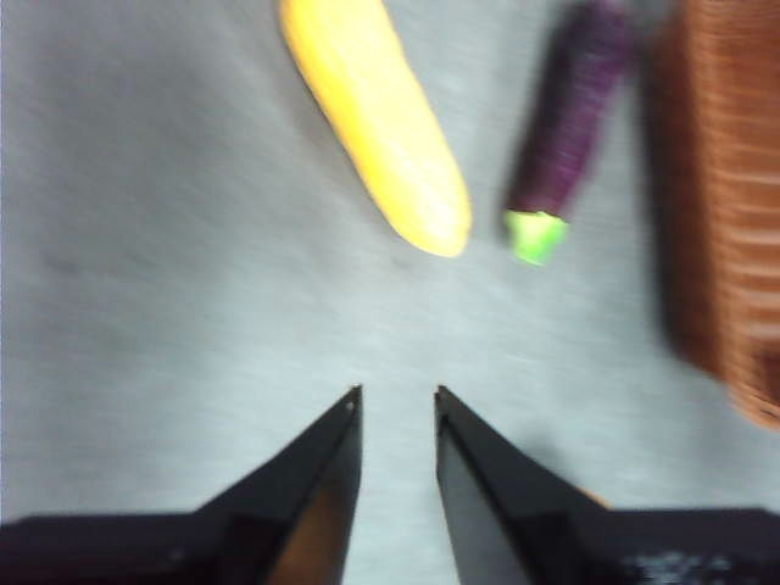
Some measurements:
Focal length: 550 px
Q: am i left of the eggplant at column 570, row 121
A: Yes.
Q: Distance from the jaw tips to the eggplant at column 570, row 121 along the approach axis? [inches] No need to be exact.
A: 8 inches.
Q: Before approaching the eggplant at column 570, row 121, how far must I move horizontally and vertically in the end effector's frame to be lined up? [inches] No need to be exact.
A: Right: 4 inches / up: 2 inches.
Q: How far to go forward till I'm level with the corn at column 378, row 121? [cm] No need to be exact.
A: 14 centimetres.
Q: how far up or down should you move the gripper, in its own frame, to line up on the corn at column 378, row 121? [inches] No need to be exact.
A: Up: 2 inches.
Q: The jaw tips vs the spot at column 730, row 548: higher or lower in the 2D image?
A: Higher.
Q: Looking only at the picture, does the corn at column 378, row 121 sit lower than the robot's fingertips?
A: No.
